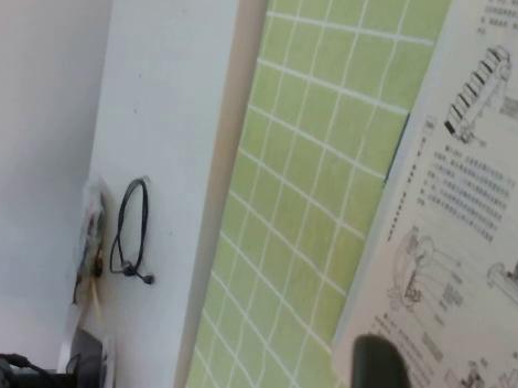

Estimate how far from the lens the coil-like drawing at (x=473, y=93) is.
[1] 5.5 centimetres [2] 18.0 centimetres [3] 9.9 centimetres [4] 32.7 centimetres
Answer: 4
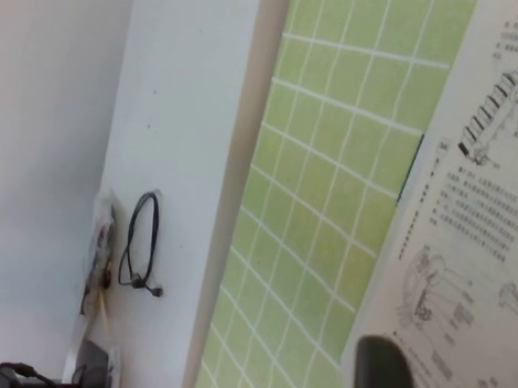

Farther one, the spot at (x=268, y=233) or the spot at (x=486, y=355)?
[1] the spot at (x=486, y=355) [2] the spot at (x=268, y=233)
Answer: 2
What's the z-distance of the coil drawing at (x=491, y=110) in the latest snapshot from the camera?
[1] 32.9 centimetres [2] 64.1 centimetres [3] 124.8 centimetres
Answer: 1
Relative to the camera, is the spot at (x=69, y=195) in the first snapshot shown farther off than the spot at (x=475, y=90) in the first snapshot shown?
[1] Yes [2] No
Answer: 1
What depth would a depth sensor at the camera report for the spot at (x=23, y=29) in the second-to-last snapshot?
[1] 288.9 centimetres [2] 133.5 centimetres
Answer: 2
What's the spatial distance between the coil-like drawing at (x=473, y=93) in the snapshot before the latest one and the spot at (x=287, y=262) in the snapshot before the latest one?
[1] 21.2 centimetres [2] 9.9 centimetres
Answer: 1
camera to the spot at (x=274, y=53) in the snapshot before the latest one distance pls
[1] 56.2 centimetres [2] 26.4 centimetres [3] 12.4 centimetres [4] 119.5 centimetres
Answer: 1
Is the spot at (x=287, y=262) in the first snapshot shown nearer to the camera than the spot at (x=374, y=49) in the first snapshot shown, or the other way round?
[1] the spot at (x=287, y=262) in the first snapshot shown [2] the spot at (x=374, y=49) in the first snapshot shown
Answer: 2
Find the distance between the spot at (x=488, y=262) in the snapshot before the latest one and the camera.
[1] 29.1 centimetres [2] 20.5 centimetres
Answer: 1
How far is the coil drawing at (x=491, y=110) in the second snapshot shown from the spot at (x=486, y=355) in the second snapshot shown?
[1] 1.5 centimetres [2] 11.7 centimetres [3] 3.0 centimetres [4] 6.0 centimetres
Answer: 2
